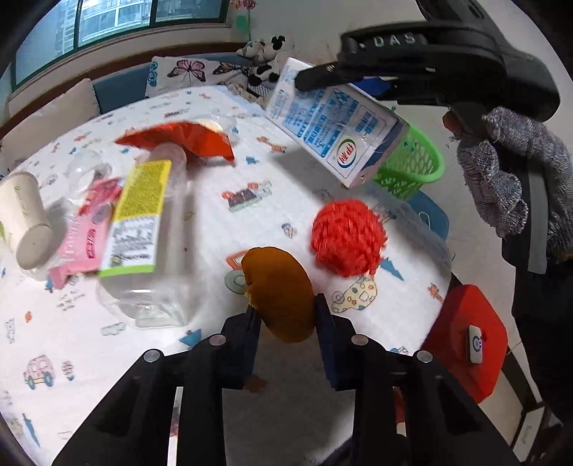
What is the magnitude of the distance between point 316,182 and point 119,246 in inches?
8.11

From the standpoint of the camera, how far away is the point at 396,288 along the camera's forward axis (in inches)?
6.85

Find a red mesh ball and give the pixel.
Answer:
[346, 237]

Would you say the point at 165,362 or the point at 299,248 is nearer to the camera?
the point at 165,362

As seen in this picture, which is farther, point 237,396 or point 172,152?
point 172,152

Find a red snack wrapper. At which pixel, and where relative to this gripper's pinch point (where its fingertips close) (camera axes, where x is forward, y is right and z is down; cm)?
(186, 138), offset (4.0, -9.1, -13.1)

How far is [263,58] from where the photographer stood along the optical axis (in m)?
0.996

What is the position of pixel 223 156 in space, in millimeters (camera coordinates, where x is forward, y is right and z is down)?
(215, -66, -93)

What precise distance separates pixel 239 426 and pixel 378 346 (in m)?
0.095

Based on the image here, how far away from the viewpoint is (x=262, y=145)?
276 millimetres

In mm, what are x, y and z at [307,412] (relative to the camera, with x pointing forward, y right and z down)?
(106, 13, 103)

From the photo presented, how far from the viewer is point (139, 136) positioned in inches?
5.71

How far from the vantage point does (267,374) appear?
0.388 feet

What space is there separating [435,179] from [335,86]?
24.7 cm

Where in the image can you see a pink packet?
(82, 233)

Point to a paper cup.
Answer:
[21,222]

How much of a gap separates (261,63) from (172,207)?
142.5cm

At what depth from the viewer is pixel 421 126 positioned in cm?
74.9

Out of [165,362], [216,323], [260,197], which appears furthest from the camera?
[260,197]

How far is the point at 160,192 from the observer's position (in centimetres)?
12.2

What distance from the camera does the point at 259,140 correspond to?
28.4 cm

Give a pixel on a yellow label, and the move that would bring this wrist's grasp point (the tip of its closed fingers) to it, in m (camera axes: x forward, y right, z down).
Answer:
(143, 222), offset (-0.025, -0.080, -0.047)

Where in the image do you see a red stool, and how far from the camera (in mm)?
(465,336), 344 mm
